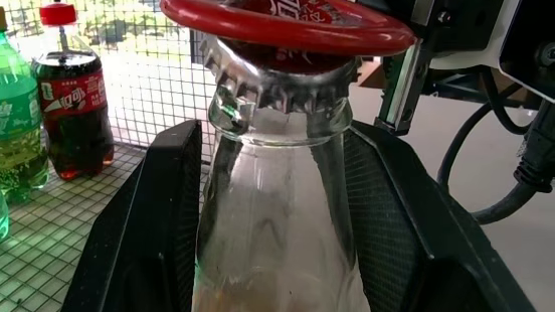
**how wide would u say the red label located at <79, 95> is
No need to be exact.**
3 centimeters or so.

